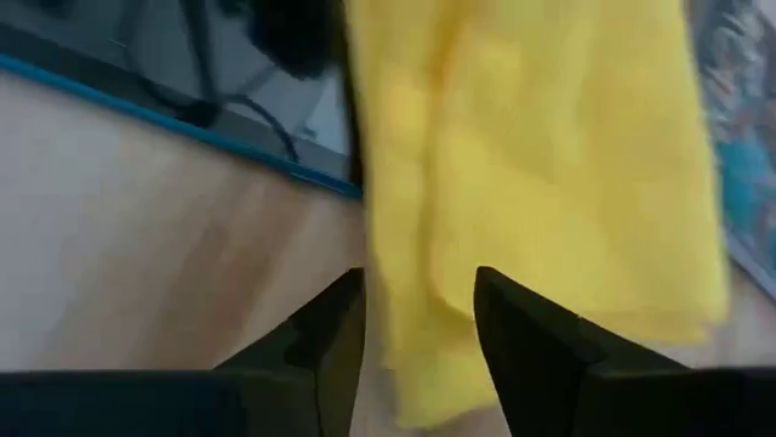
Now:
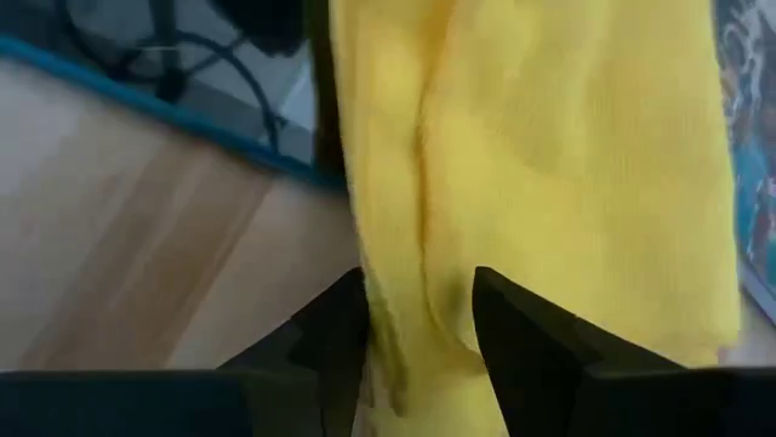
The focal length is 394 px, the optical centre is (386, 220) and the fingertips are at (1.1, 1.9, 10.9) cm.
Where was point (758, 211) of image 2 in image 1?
[756, 201]
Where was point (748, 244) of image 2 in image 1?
[749, 230]
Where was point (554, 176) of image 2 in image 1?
[548, 180]
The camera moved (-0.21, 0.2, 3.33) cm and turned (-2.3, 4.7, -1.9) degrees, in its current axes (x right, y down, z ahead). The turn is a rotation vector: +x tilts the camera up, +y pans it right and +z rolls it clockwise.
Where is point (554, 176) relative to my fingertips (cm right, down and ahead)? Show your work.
In image 1: (548, 180)
Lens distortion: small
With the camera's turn undone = (548, 180) rotated by (2.3, -4.7, 1.9) degrees = (513, 170)
Parallax in x = 513 - 554 = -41 px
Pixels from centre = 513 - 386 = 127 px
Depth = (focal length × move right - pixels from centre × move ahead) / parallax = (394 × (-0.21) - 127 × 3.33) / (-41) = (-82.74 - 422.91) / (-41) = -505.65 / (-41) = 12.3 cm
Right of the camera = (x - centre x) × depth / focal length = (554 - 386) × 12.3 / 394 = 5.2 cm
Down from the camera = (y - centre y) × depth / focal length = (176 - 220) × 12.3 / 394 = -1.4 cm
Offset = (right, down, depth) - fingertips = (5.2, -1.4, 12.3) - (1.1, 1.9, 10.9) = (4.1, -3.3, 1.4) cm
Would closing now pinch that exact spot? no
